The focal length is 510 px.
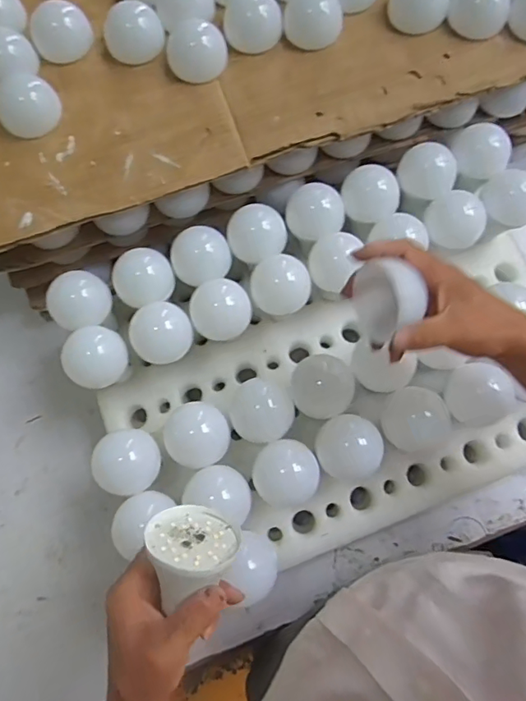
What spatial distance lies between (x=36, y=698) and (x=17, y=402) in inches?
13.53

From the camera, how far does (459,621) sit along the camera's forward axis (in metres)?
0.331

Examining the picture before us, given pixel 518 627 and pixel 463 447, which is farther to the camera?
pixel 463 447

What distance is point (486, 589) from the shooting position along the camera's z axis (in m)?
0.352

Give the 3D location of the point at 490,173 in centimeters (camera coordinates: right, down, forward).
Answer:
(26.1, -20.3, 58.3)

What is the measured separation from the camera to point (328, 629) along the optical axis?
1.352ft

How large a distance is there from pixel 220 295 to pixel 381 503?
290 mm

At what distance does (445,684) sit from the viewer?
0.933 ft

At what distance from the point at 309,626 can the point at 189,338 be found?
0.301m

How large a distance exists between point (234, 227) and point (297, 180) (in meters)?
0.108

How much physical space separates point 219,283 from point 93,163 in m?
0.186

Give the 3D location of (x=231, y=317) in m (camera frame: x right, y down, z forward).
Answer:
(-0.034, -0.035, 0.542)

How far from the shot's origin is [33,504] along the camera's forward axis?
63.4cm

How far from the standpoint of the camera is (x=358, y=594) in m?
0.422

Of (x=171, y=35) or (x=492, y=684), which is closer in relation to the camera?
(x=492, y=684)

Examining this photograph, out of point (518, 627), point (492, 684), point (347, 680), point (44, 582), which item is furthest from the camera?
point (44, 582)

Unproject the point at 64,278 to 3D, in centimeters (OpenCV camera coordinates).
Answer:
(-21.3, -7.7, 54.6)

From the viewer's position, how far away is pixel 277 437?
520 millimetres

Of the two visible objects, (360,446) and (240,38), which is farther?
(240,38)

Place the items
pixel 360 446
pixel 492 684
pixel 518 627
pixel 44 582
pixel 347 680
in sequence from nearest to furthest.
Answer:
pixel 492 684
pixel 518 627
pixel 347 680
pixel 360 446
pixel 44 582

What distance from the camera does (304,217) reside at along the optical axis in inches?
22.49

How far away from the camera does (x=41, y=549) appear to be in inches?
24.52

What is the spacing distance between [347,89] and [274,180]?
0.412 feet
